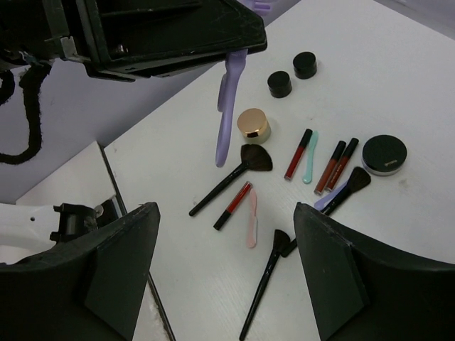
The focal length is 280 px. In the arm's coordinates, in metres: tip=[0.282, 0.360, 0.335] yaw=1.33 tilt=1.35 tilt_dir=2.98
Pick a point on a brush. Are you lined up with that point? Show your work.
Brush: pixel (254, 156)
Where the gripper would land if lowered straight down: (299, 277)
Gap right in the picture ≈ -0.057 m
Gap up in the picture ≈ 0.215 m
Picture right, in the arm's axes = (cos(yaw), sin(yaw)) = (cos(1.33), sin(1.33)) = (0.238, 0.971)
Picture up, in the arm's axes = (-sin(yaw), cos(yaw)) = (-0.971, 0.238)
Move = gap right * picture right + gap up * picture up = -0.057 * (0.238, 0.971) + 0.215 * (-0.971, 0.238) = (-0.222, -0.004) m
Target = tip + move = (0.282, 0.360) + (-0.222, -0.004) = (0.060, 0.356) m
Length of the move = sqrt((-0.222)^2 + (-0.004)^2) = 0.222 m
Lined up (within 0.02 m)? 0.222 >= 0.02, so no
